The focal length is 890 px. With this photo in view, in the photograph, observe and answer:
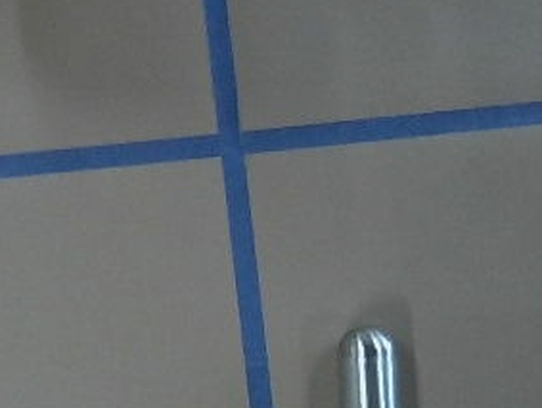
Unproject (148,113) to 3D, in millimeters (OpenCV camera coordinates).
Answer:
(-51, -37, 372)

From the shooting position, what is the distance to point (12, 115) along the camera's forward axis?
0.367 m

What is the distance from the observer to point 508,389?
1.236ft

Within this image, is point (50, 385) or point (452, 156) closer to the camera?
point (50, 385)

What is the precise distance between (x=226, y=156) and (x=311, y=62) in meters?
0.053

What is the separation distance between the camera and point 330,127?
1.243ft

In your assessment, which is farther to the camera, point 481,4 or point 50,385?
point 481,4

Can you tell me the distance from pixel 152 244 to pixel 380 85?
0.116 meters

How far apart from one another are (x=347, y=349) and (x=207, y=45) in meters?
0.138

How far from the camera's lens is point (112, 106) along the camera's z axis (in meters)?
0.371

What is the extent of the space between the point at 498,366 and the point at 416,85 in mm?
124

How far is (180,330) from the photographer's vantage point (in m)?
0.366

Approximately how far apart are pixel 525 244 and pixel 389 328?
6.8cm

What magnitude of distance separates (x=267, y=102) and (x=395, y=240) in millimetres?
79

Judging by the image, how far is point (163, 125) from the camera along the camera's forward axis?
37.2 cm

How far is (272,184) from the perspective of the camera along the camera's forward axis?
37.5 cm

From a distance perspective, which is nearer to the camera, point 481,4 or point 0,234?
point 0,234

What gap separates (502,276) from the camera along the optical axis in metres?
0.380

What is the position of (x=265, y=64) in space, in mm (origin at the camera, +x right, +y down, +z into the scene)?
(-3, -58, 378)

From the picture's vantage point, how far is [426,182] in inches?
14.99

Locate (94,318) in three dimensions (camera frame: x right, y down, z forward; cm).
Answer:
(-7.3, 4.7, 36.3)
